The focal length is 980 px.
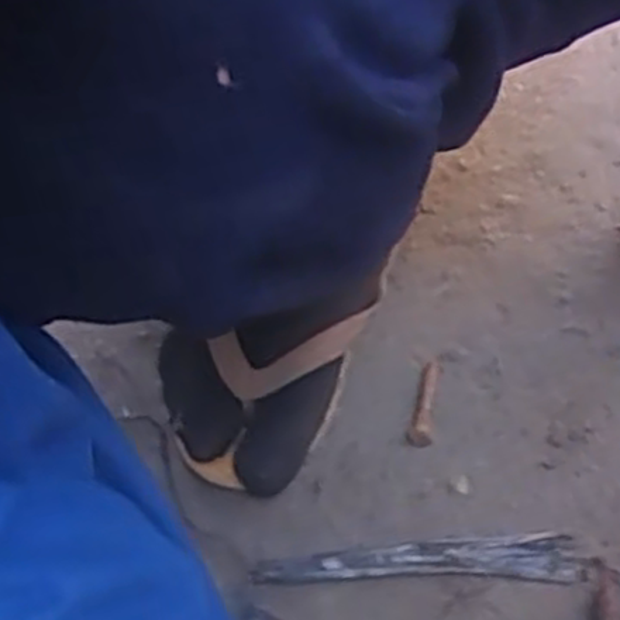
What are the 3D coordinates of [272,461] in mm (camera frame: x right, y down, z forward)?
(-18, 78, 497)

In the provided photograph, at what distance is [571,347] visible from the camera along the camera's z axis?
0.551m

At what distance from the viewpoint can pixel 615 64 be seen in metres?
0.714

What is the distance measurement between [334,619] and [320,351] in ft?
0.464

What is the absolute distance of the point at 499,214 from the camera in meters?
0.629

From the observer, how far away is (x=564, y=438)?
1.674 ft

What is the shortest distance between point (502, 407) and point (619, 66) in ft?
1.037

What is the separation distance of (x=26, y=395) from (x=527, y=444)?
33.7 centimetres

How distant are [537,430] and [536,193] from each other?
0.617ft

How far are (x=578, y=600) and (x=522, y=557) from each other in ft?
0.111

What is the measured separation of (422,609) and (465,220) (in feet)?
0.883

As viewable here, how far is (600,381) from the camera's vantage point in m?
0.537

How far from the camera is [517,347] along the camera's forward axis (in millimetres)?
555

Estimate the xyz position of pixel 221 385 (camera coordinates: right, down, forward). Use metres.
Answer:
(-0.043, 0.039, 0.500)

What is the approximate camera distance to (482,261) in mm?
604

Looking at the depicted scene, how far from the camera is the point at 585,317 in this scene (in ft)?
1.854

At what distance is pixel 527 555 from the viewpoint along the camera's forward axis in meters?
0.461

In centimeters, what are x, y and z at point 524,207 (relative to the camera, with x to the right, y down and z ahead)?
(14.0, -6.5, 63.1)
